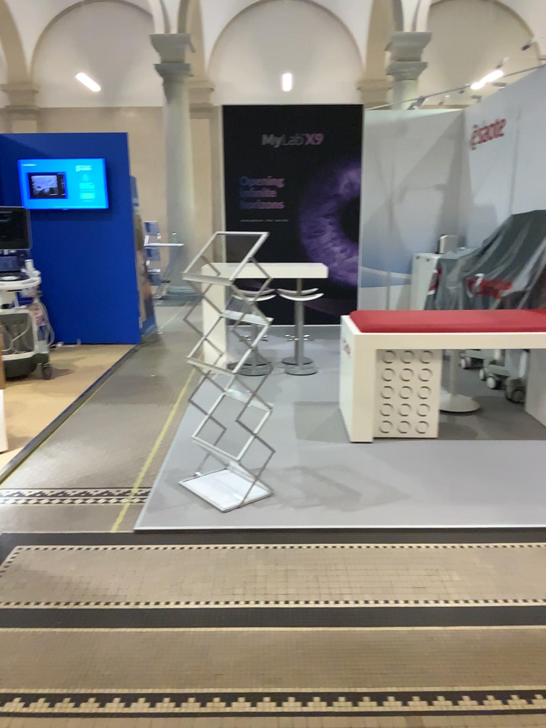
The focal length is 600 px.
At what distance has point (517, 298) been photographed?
4.72 m

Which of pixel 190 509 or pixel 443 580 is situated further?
pixel 190 509

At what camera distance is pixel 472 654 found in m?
2.11

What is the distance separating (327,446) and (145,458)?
3.91 feet

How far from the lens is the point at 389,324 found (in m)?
4.09

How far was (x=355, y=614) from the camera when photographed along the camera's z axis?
2.33 metres

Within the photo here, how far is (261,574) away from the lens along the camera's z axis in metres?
2.59

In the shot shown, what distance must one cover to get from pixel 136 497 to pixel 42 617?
104 cm

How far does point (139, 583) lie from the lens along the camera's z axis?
253cm

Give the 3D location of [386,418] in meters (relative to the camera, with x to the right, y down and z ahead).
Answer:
(0.79, 0.43, 4.18)

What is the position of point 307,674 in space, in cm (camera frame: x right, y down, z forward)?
(12, 107, 203)

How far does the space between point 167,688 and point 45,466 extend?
6.89 feet

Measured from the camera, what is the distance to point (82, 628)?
225 cm

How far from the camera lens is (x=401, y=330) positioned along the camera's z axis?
4012 mm

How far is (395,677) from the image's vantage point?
201cm

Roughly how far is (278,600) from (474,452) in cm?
201

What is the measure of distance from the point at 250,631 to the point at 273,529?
77 centimetres

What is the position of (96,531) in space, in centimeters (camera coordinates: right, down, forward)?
(-86, 86, 296)

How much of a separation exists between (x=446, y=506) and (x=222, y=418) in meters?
1.39
